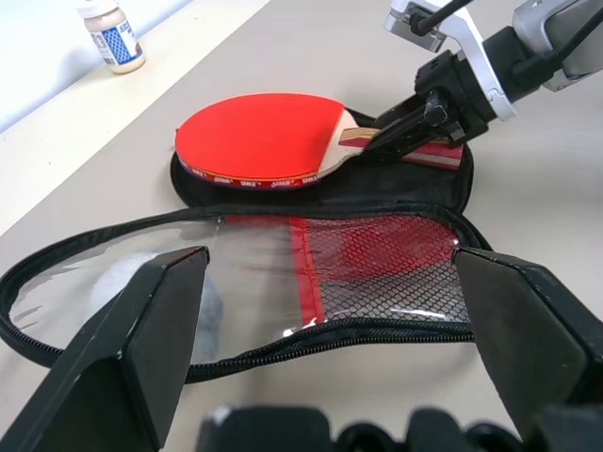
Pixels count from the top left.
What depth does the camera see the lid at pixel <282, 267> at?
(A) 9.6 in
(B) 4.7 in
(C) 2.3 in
A
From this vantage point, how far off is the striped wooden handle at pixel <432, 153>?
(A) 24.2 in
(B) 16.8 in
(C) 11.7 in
C
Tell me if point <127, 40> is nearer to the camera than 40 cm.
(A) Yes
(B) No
B
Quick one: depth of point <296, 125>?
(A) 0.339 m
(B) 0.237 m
A
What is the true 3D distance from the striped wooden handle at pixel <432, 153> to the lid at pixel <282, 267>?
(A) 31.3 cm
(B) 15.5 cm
B
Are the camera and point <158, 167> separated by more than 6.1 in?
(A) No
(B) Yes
B
